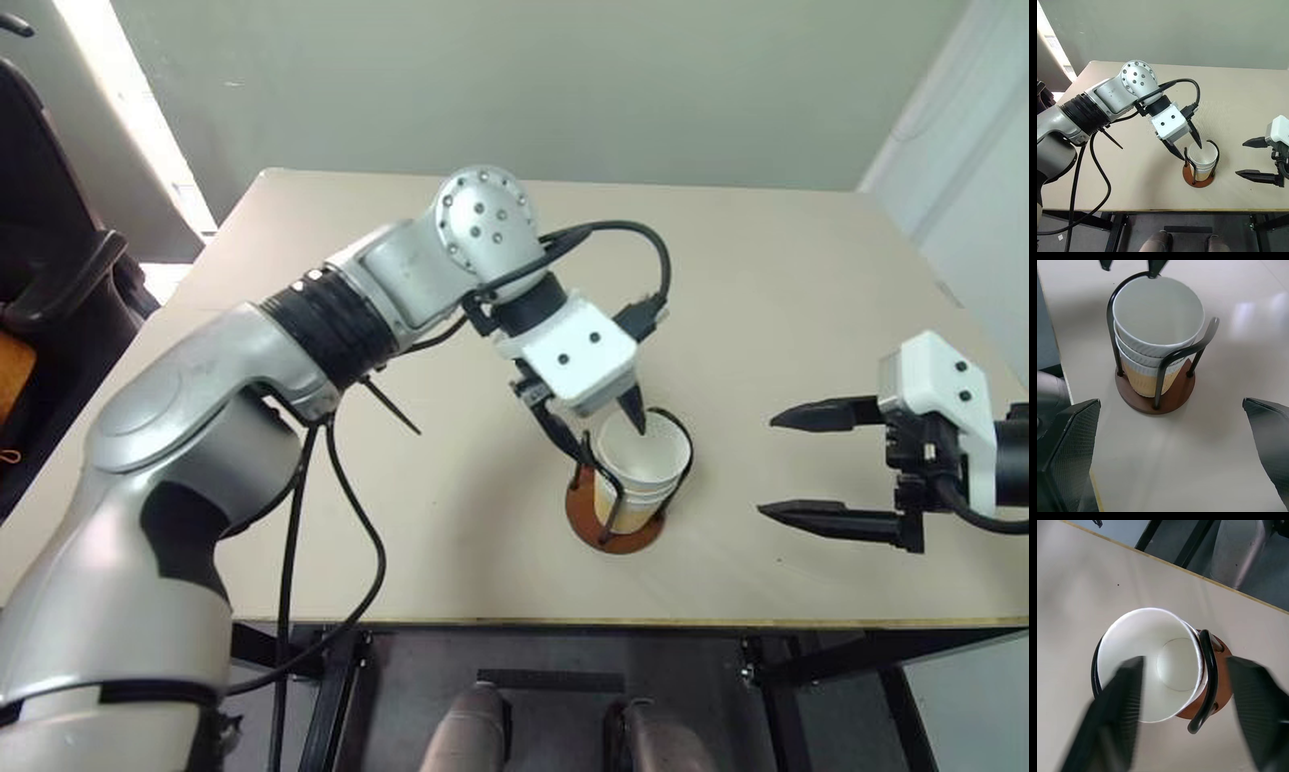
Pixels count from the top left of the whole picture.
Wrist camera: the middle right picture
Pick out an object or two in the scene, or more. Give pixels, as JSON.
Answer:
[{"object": "wire cup holder", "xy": [1163, 362]}]

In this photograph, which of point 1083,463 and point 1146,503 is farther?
point 1146,503

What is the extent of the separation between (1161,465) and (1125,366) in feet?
0.394

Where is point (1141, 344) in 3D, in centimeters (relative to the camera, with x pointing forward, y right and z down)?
(15.1, -1.6, -3.0)

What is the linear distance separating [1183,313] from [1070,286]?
0.812 ft

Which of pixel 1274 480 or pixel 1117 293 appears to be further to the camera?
pixel 1117 293

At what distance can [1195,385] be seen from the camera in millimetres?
281

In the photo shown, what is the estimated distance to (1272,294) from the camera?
1.196 feet

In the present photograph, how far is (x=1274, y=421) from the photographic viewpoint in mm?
80

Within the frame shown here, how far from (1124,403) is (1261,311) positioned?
0.268 meters

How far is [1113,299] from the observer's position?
169mm

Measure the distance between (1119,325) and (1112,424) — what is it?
13.7cm

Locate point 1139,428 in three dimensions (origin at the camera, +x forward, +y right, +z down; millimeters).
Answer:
(252, -29, 51)

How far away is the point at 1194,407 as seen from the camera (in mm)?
269

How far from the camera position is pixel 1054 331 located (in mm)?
296

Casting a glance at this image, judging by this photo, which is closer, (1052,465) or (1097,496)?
(1052,465)

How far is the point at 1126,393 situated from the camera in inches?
10.33

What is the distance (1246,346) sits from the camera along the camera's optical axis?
1.034 ft
